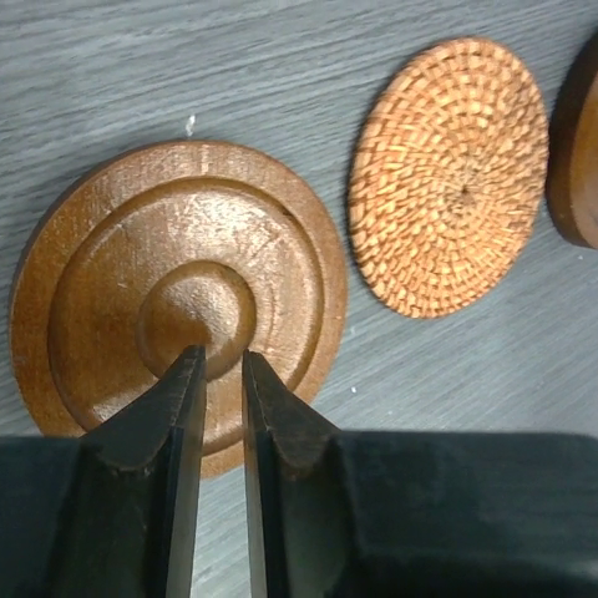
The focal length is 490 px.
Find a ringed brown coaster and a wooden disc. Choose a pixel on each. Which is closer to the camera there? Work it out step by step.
Ringed brown coaster: at (450, 165), depth ≈ 18.5 cm
Wooden disc: at (586, 181), depth ≈ 21.9 cm
Depths: 18.5 < 21.9
Closer to the camera: ringed brown coaster
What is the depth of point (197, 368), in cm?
12.3
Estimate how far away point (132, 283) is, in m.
0.137
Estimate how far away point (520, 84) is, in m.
0.188
